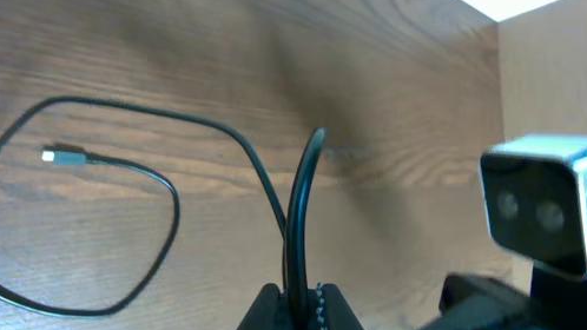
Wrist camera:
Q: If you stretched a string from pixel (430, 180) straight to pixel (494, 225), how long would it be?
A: 480 mm
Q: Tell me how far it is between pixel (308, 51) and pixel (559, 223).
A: 375 mm
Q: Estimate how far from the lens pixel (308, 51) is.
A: 457 mm
